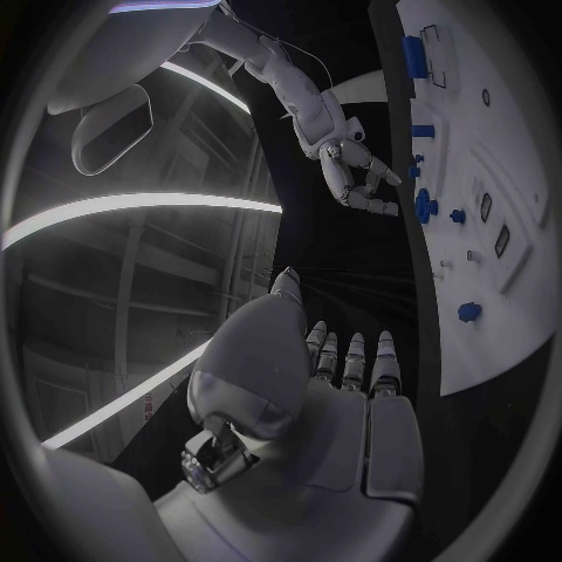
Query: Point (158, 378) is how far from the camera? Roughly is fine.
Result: Somewhere near 112 cm.
